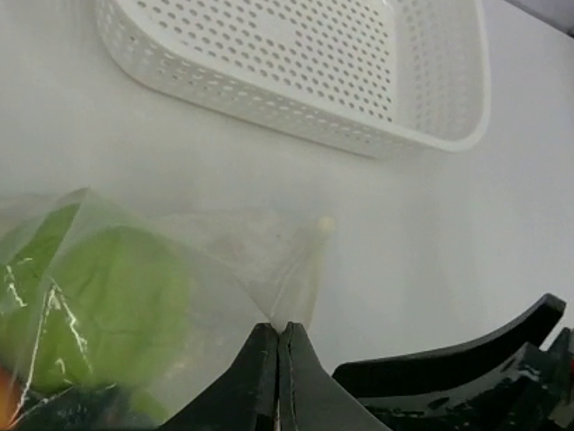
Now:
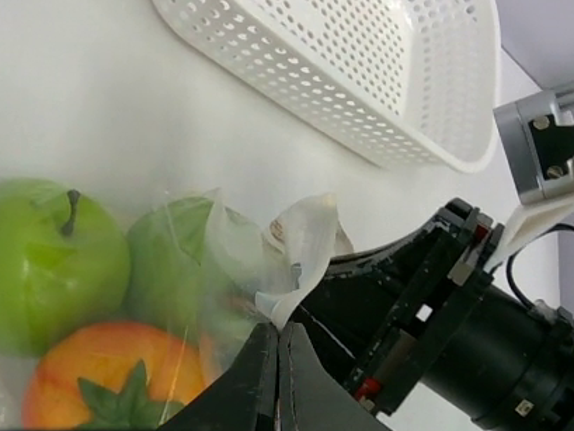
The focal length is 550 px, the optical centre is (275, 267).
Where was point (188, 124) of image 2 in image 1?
[169, 164]
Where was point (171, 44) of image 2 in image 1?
[141, 94]
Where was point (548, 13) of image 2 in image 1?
out of view
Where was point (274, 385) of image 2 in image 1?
on the gripper
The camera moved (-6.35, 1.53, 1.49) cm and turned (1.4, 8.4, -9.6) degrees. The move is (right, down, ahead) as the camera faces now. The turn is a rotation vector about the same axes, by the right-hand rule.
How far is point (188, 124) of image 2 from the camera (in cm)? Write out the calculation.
Match in image 1: (169, 164)
Lens distortion: small
Without the rotation = (169, 164) rotated by (-1.4, -8.4, 9.6) degrees = (102, 151)
Disparity in x = 102 - 188 = -86 px
Pixels from centre = 102 - 275 = -173 px
Depth = (focal length × move right - pixels from centre × move ahead) / disparity = (550 × (-6.35) - (-173) × 1.49) / (-86) = (-3492.5 - (-257.77)) / (-86) = -3234.73 / (-86) = 37.6 cm
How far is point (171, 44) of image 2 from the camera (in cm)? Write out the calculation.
Match in image 1: (141, 94)
Lens distortion: small
Without the rotation = (141, 94) rotated by (-1.4, -8.4, 9.6) degrees = (85, 74)
Disparity in x = 85 - 171 = -86 px
Pixels from centre = 85 - 275 = -190 px
Depth = (focal length × move right - pixels from centre × move ahead) / disparity = (550 × (-6.35) - (-190) × 1.49) / (-86) = (-3492.5 - (-283.1)) / (-86) = -3209.4 / (-86) = 37.3 cm
